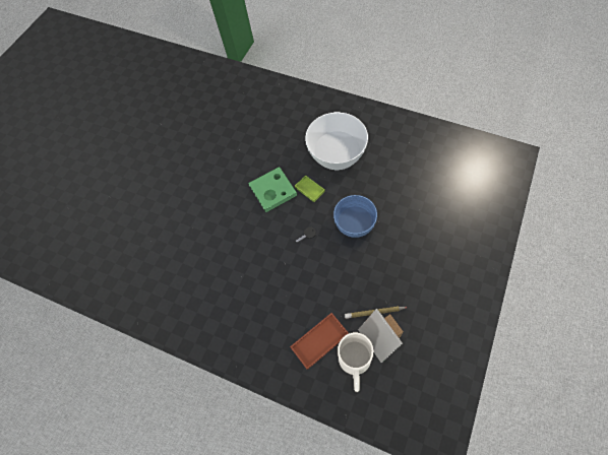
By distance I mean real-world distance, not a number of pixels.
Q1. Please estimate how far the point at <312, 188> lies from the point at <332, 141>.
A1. 5.8 in

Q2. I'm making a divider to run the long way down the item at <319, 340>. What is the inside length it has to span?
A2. 4.3 in

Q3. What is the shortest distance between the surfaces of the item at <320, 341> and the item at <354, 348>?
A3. 0.4 in

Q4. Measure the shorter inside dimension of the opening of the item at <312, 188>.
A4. 1.5 in

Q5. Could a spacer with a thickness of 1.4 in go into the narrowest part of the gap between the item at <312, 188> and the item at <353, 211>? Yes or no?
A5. Yes

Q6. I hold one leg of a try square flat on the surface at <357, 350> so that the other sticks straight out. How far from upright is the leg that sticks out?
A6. 0 deg

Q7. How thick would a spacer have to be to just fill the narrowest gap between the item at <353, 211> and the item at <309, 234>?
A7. 2.1 in

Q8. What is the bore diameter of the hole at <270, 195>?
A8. 1.3 in

